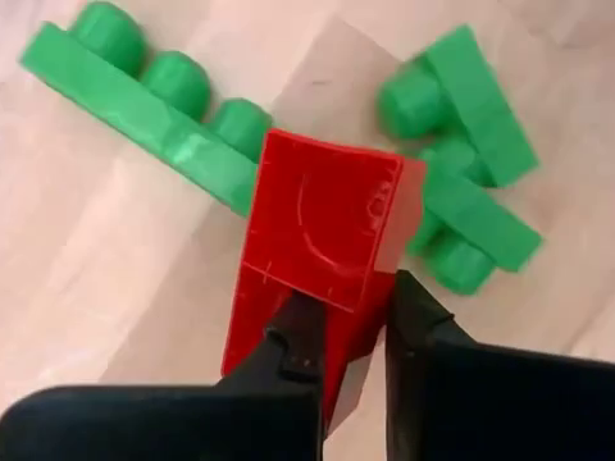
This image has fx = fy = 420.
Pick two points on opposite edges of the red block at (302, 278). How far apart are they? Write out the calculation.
Real size ≈ 3.7 cm
Edge pixels: (240, 265), (389, 297)
Size in pixels = √((389 − 240)² + (297 − 265)²) = 152 px
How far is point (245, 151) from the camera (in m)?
0.16
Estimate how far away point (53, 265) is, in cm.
19.6
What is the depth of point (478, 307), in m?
0.21
